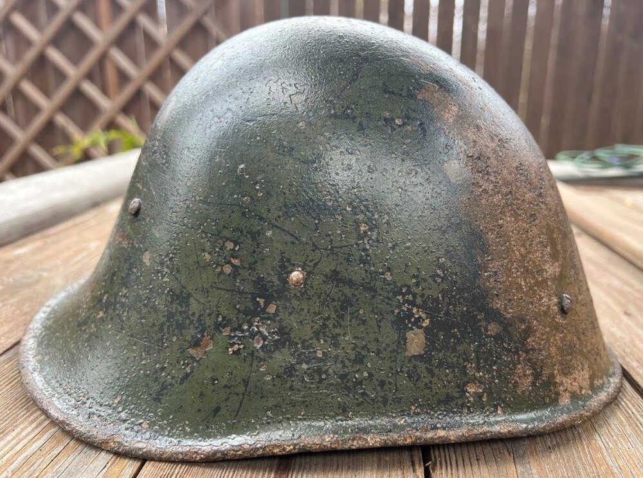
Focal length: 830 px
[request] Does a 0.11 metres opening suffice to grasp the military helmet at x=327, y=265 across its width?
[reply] Nope
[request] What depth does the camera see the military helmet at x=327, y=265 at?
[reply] Maybe 39.0 centimetres.
